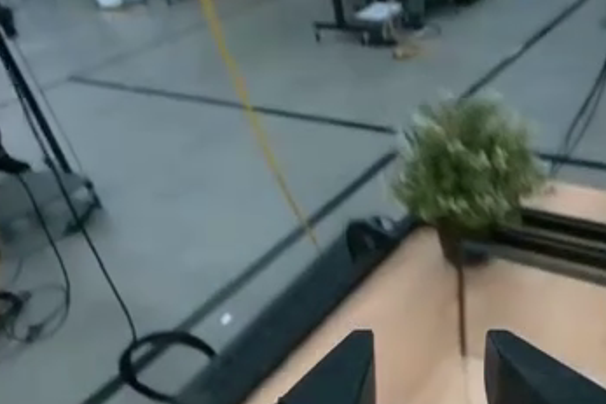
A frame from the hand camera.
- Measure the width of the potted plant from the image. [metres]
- 0.171 m
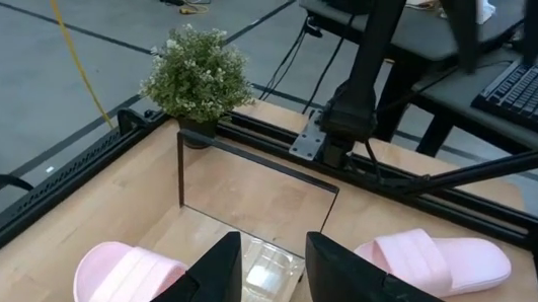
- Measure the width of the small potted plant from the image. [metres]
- 0.156 m
